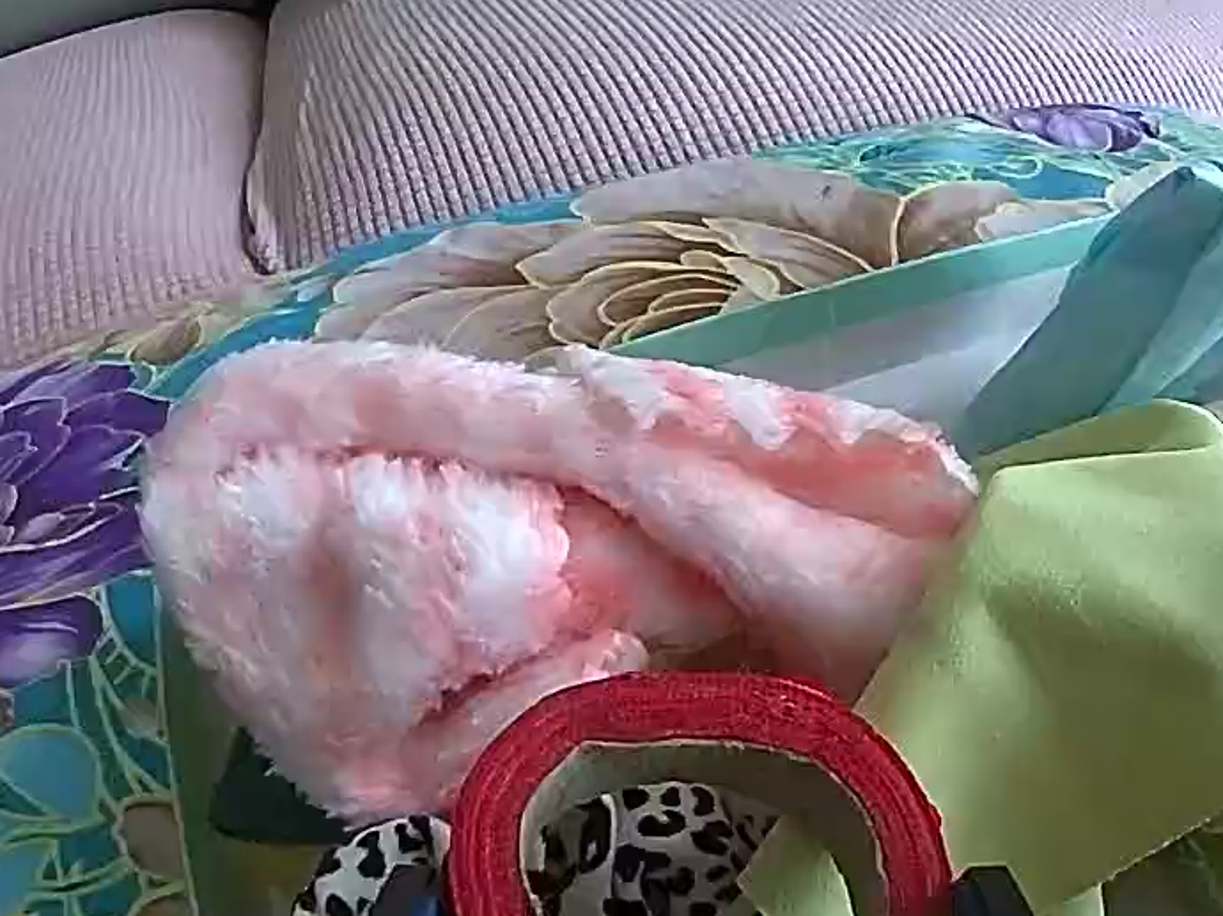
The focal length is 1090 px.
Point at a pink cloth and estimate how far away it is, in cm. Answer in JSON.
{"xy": [394, 541], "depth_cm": 14.5}
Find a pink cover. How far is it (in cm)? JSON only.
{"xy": [591, 54], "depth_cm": 46.0}
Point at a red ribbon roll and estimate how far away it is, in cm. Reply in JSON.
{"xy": [768, 741], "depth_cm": 12.7}
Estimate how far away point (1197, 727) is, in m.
0.14
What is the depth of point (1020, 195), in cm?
34.7
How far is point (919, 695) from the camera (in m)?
0.15
